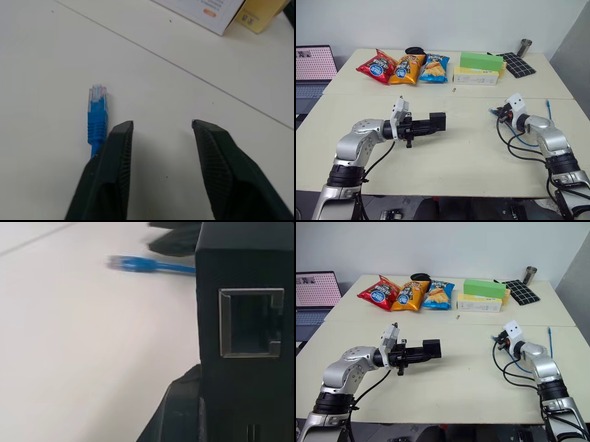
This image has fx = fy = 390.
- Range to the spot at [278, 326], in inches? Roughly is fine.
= 3
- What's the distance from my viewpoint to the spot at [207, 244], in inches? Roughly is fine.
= 3
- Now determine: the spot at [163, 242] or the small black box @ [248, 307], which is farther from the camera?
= spot at [163, 242]
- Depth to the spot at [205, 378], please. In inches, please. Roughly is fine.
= 3
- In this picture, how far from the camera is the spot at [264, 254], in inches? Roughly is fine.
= 3
